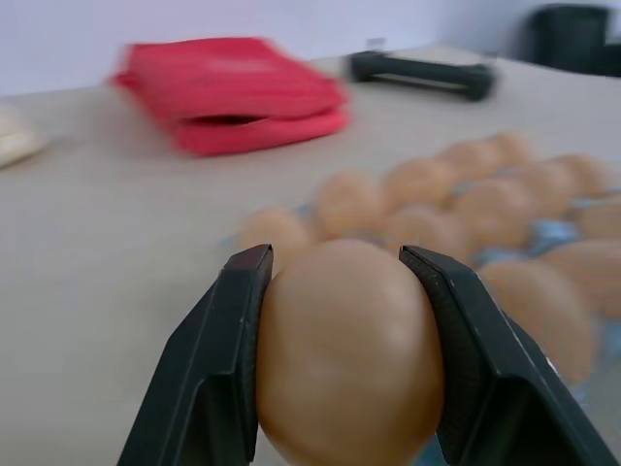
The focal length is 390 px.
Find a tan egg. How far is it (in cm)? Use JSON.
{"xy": [350, 374], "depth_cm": 6.6}
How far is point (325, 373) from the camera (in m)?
0.07
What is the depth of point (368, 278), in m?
0.07
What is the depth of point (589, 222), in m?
0.20
